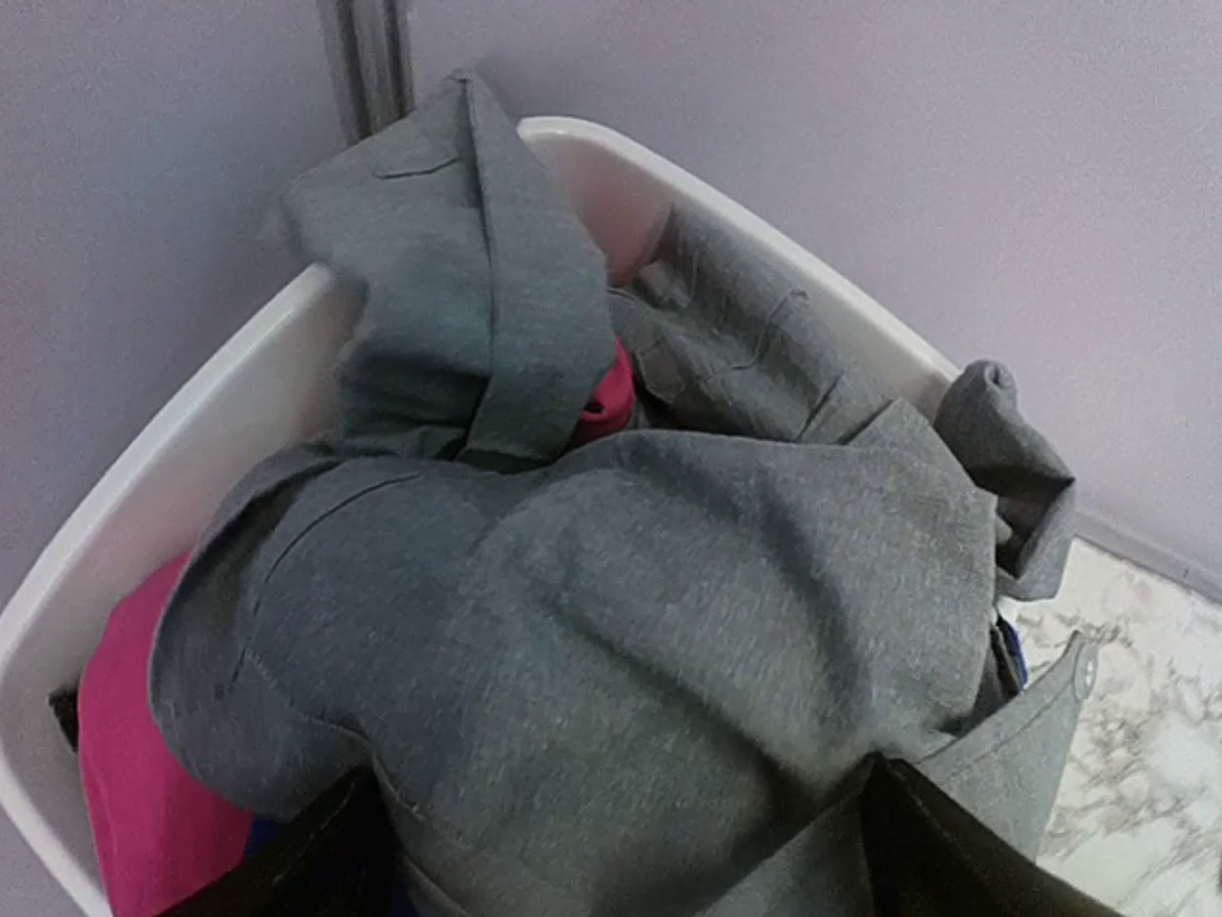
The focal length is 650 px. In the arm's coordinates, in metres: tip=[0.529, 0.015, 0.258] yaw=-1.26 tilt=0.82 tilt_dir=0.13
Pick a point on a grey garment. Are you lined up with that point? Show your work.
Grey garment: pixel (631, 631)
Where the gripper would land if lowered vertically: (629, 806)
Offset right in the image ≈ -0.002 m
Offset up in the image ≈ 0.028 m
Image right, in the arm's axes = (cos(yaw), sin(yaw)) = (cos(-1.26), sin(-1.26)) = (0.306, -0.952)
Image up, in the arm's axes = (-sin(yaw), cos(yaw)) = (0.952, 0.306)
Move = offset right * image right + offset up * image up = -0.002 * (0.306, -0.952) + 0.028 * (0.952, 0.306) = (0.026, 0.010) m
Target = tip + move = (0.529, 0.015) + (0.026, 0.010) = (0.555, 0.025) m
Distance to move = sqrt(0.026^2 + 0.010^2) = 0.028 m
Lined up (within 0.02 m)? 0.028 >= 0.02, so no
